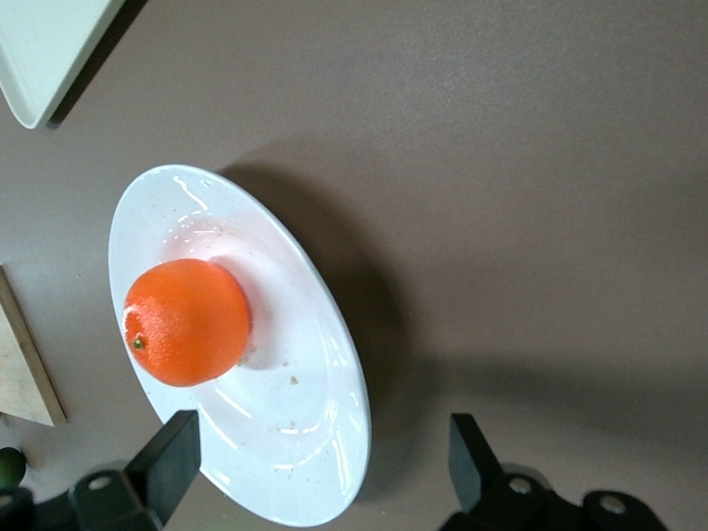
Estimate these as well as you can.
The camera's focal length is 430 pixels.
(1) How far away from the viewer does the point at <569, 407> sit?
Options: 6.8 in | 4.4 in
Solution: 6.8 in
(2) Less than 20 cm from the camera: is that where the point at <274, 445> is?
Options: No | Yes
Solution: No
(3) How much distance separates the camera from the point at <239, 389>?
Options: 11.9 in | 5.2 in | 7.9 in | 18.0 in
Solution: 11.9 in
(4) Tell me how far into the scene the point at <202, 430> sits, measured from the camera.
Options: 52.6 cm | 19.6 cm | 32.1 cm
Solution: 32.1 cm
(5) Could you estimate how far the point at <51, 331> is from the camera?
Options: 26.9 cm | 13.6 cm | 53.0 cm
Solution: 53.0 cm
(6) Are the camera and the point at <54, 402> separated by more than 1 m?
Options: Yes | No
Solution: No
